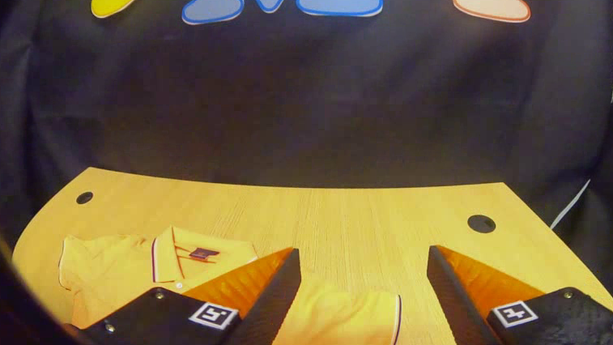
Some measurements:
Compare the table located at (363, 218) with the spot at (368, 252): which one is closer to the camera?
That would be the spot at (368, 252).
What distance is the spot at (521, 121) from the camera at?
Around 39.0 centimetres.
I'd like to know which is nearer the camera: the spot at (393, 128) or the spot at (520, 258).
The spot at (520, 258), by the look of it.
Estimate the distance that separates the table located at (363, 218) and the spot at (368, 252).
Estimated: 8.3 centimetres.
Give the depth of the spot at (371, 241) relative to the camera.
It's roughly 36.2 centimetres from the lens.
Which one's further back, the spot at (343, 318) or the spot at (317, 99)?
The spot at (317, 99) is farther.
